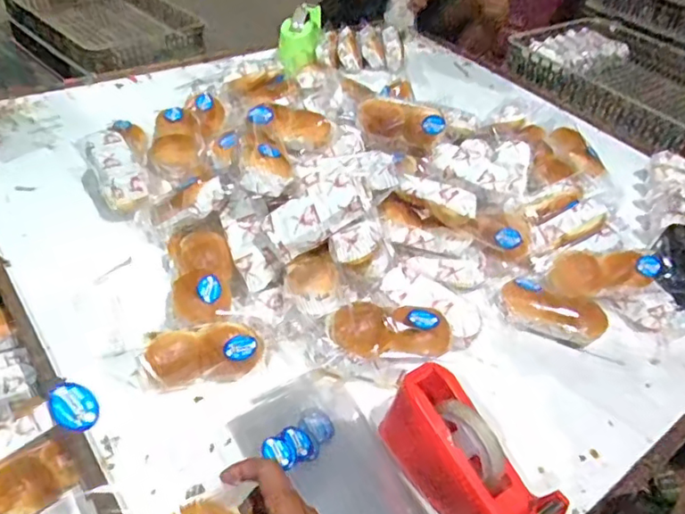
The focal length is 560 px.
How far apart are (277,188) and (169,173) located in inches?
11.25

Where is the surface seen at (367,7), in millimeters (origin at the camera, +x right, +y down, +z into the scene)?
(70, -690, 1564)

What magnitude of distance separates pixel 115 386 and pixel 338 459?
0.275 metres

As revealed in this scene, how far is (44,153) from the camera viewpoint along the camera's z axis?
3.359ft

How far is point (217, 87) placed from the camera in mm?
1191

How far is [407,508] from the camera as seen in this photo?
1.957 ft

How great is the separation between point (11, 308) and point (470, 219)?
62.3 centimetres

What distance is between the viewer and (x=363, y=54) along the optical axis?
1.447m

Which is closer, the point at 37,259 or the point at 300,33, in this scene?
the point at 37,259

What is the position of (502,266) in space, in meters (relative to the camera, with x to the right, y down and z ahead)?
(0.243, 0.014, 0.858)

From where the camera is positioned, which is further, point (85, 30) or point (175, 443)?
point (85, 30)

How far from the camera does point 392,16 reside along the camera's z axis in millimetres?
1532

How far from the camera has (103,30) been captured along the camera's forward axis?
84.90 inches

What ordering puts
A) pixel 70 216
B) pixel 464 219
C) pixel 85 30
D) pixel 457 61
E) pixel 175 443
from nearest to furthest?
1. pixel 175 443
2. pixel 464 219
3. pixel 70 216
4. pixel 457 61
5. pixel 85 30

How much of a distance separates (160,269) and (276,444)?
1.089ft

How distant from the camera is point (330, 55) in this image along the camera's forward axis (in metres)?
1.400

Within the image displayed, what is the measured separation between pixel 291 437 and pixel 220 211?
331 millimetres

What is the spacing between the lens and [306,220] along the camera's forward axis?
27.48 inches

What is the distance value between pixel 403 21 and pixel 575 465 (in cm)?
124.1

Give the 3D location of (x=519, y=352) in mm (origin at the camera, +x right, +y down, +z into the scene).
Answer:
(243, 132, 775)

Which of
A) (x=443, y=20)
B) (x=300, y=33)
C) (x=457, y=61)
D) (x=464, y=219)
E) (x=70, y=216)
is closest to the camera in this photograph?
(x=464, y=219)

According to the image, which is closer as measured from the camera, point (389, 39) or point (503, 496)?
point (503, 496)

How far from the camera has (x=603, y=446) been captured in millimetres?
679
